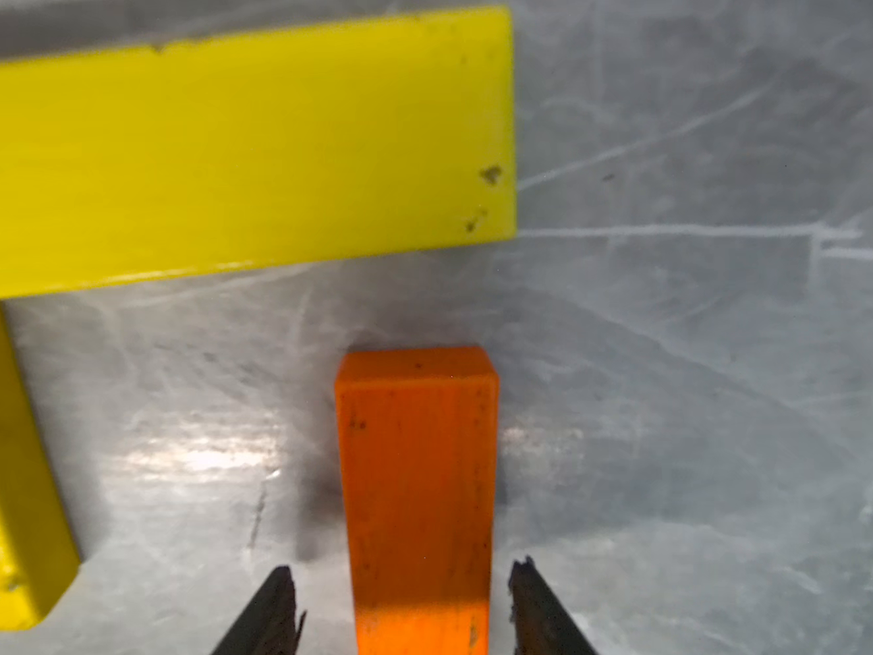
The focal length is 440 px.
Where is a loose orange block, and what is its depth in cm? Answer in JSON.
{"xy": [416, 487], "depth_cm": 8.2}
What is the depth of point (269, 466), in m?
0.097
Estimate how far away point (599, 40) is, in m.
0.074
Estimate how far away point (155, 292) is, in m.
0.084
